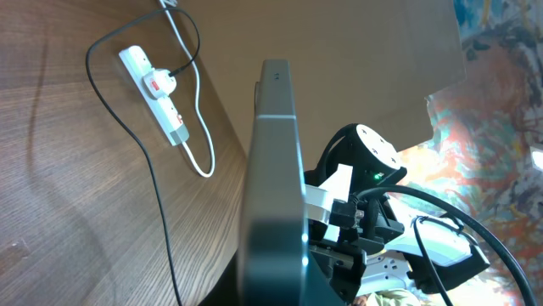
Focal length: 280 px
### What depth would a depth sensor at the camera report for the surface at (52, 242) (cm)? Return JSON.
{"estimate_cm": 28.4}

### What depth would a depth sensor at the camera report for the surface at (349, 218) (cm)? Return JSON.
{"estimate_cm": 18.2}

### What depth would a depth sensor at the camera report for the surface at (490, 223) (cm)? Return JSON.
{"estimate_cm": 258.2}

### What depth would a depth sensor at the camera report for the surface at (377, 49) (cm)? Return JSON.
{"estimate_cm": 85.0}

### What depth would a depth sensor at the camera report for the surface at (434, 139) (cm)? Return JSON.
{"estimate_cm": 242.9}

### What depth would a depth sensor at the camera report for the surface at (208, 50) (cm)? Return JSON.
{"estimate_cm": 88.3}

